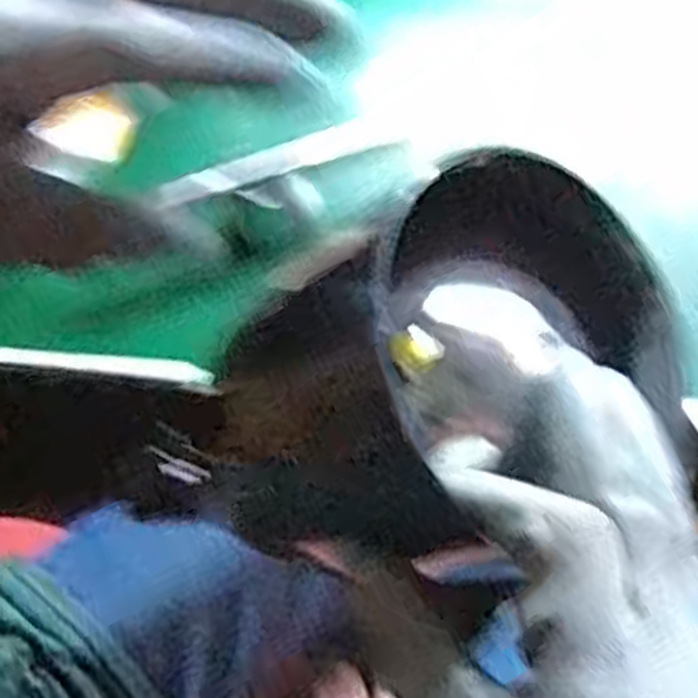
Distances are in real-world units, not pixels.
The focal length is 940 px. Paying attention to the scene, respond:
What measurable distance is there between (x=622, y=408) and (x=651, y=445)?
1.3 cm

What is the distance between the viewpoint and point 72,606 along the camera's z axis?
515 millimetres

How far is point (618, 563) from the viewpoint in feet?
0.76

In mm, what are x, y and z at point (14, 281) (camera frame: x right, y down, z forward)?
(-229, -48, 665)

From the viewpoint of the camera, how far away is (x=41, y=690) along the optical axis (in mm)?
498

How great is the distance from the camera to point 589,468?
0.826 feet

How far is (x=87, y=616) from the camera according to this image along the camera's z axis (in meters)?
0.51

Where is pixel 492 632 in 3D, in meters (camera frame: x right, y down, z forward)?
(0.035, 0.068, 0.236)

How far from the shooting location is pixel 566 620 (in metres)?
0.22

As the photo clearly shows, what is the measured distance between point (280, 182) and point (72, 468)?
1.229 feet

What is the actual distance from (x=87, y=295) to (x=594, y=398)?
0.48 m

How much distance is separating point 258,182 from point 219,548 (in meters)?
0.23

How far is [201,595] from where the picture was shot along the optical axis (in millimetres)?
509

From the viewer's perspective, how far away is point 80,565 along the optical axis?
0.53 metres

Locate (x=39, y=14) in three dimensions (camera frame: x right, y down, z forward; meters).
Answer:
(-0.081, -0.088, 0.245)

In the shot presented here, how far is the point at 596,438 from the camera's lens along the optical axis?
25.6 cm
